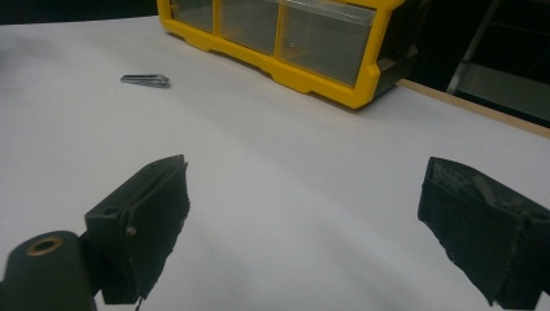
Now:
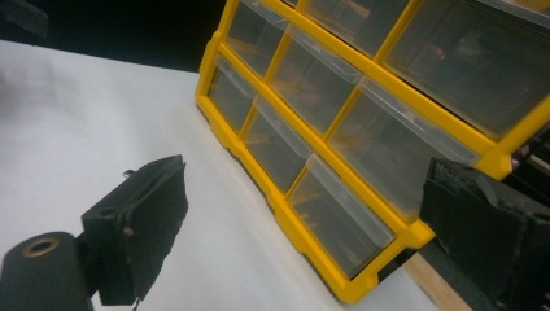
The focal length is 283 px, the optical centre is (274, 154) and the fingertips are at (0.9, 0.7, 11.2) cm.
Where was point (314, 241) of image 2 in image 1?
[316, 76]
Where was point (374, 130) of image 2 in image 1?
out of view
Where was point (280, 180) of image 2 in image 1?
[266, 47]
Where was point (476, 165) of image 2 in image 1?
out of view
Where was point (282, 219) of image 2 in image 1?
[280, 75]
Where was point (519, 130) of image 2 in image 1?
out of view
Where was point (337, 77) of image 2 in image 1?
out of view
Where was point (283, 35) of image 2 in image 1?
out of view
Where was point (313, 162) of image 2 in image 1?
out of view
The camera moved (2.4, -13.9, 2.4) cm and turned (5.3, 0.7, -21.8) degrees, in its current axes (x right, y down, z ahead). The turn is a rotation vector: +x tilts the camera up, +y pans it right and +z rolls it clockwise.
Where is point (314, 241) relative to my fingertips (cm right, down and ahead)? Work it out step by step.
In image 1: (316, 76)
Lens distortion: small
Corrected for the turn = (316, 76) rotated by (-5.3, -0.7, 21.8) degrees = (332, 123)
Disparity in y = 123 - 241 = -118 px
Pixels from centre = 123 - 154 = -31 px
Depth = (focal length · move down - pixels from centre · move ahead) / disparity = (283 · (-13.9) - (-31) · 2.4) / (-118) = (-3933.7 - (-74.4)) / (-118) = -3859.3 / (-118) = 32.7 cm
Right of the camera = (x - centre x) · depth / focal length = (314 - 274) · 32.7 / 283 = 4.6 cm
Down from the camera = (y - centre y) · depth / focal length = (241 - 154) · 32.7 / 283 = 10.1 cm
From the fingertips = (right, down, depth) - fingertips = (4.6, 10.1, 32.7) - (0.9, 0.7, 11.2) = (3.7, 9.4, 21.5) cm
Between the fingers? no
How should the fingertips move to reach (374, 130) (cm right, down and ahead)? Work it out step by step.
In image 1: out of view, so can't triangulate
Estimated depth ≈ 26.5 cm
Right of the camera = (x - centre x) · depth / focal length = (374 - 274) · 26.5 / 283 = 9.4 cm
Down from the camera = (y - centre y) · depth / focal length = (130 - 154) · 26.5 / 283 = -2.2 cm
From the fingertips = (right, down, depth) - fingertips = (9.4, -2.2, 26.5) - (0.9, 0.7, 11.2) = (8.5, -2.9, 15.3) cm
Between the fingers? no
